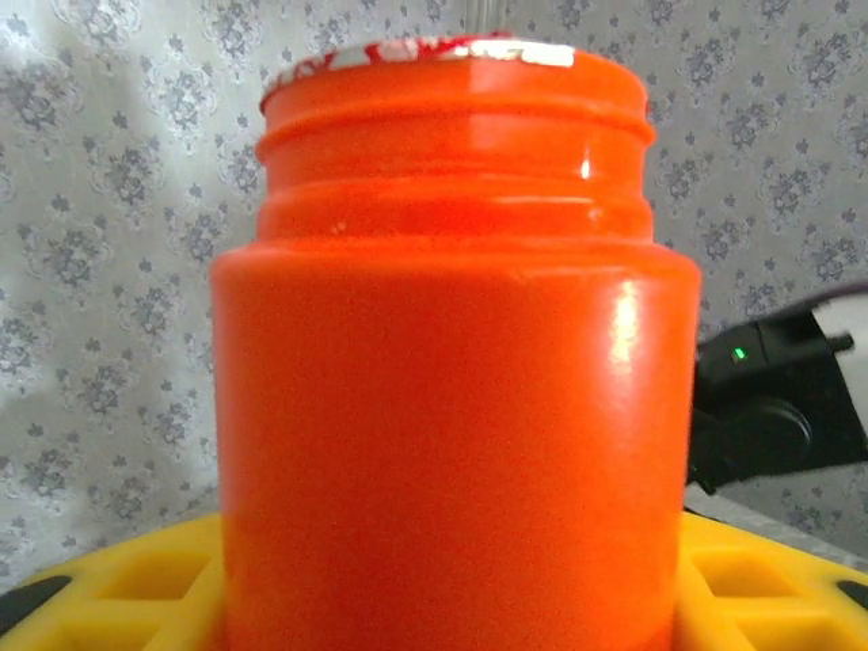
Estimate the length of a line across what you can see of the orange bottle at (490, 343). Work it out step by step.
Physical span ≈ 5.1 cm
Edge pixels: (214, 343), (693, 343)
Span in the image = 693 - 214 = 479 px
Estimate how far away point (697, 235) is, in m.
0.652
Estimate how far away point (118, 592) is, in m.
0.062
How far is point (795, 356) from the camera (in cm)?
23.7
